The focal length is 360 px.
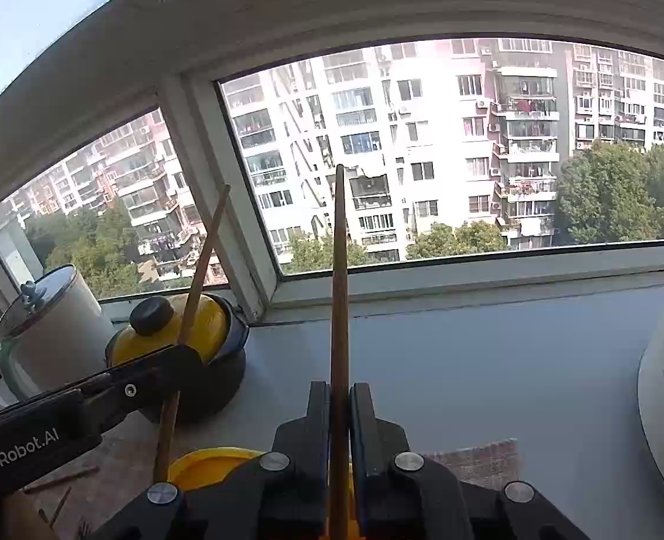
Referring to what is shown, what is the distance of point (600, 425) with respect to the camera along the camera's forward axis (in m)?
0.24

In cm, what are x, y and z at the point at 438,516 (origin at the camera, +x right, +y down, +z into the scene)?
(2.2, 5.0, 5.9)

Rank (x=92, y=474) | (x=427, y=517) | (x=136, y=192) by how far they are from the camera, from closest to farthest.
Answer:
1. (x=427, y=517)
2. (x=92, y=474)
3. (x=136, y=192)

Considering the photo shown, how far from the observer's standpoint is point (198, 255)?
51.3 cm

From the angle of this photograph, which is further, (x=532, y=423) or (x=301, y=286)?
(x=301, y=286)

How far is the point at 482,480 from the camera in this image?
234mm

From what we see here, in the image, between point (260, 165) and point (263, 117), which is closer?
point (263, 117)

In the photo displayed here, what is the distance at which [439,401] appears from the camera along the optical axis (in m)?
0.32

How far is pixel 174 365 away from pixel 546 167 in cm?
44.1

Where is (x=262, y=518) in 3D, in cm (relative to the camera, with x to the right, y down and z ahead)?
(-1.5, 5.2, 6.2)

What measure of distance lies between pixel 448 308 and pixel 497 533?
38.6 centimetres

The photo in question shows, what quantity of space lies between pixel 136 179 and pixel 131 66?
18.4cm

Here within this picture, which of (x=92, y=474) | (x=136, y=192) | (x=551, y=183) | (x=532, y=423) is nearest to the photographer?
(x=532, y=423)

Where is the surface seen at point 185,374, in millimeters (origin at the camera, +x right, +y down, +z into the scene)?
(-62, 43, 138)

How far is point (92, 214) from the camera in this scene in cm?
49.2

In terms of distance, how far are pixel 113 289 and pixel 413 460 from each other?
660 mm

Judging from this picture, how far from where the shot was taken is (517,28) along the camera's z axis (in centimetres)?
26.8

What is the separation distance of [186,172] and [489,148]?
0.35 meters

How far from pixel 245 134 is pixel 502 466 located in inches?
17.10

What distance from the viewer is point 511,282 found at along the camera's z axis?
16.61 inches

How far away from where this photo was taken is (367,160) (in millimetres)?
407

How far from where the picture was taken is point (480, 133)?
1.210 feet

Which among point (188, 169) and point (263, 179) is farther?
point (263, 179)
